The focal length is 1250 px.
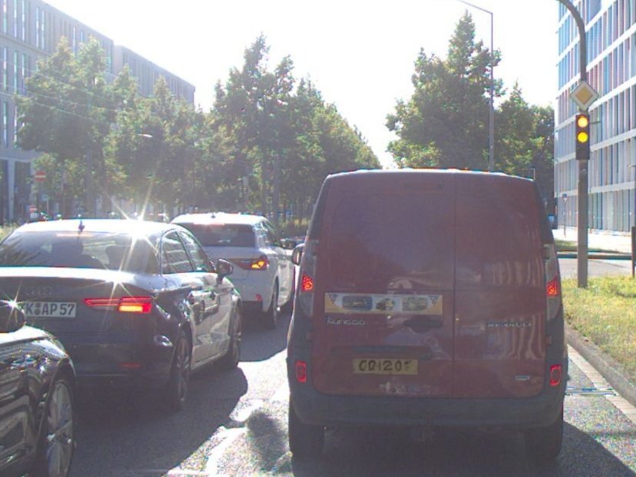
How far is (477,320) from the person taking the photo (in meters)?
7.41

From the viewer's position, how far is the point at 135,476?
7491mm

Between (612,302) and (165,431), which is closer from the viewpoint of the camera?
(165,431)

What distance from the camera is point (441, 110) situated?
2617 inches

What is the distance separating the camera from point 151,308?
30.3 feet

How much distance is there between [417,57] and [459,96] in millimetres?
4364

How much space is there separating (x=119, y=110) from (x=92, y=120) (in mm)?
9841

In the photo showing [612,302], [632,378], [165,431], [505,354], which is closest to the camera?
[505,354]

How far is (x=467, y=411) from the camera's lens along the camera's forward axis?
737cm

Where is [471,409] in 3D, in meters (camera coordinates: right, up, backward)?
(0.90, -0.96, -7.36)

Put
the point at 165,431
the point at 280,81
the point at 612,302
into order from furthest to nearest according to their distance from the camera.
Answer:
1. the point at 280,81
2. the point at 612,302
3. the point at 165,431

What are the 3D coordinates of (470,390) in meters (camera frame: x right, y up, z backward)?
(0.91, -0.87, -7.41)

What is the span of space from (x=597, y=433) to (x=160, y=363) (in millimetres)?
3208

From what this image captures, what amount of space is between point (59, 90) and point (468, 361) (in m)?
65.9

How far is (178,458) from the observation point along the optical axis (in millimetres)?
7992

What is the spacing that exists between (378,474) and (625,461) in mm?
1641

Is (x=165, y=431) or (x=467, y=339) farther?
(x=165, y=431)

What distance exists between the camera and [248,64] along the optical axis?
69358mm

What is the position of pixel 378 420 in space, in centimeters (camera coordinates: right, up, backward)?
(36, -103, -745)

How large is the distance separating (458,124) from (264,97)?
424 inches

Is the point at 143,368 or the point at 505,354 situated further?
the point at 143,368

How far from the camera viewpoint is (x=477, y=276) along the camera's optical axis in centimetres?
744

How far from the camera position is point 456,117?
66.4 m
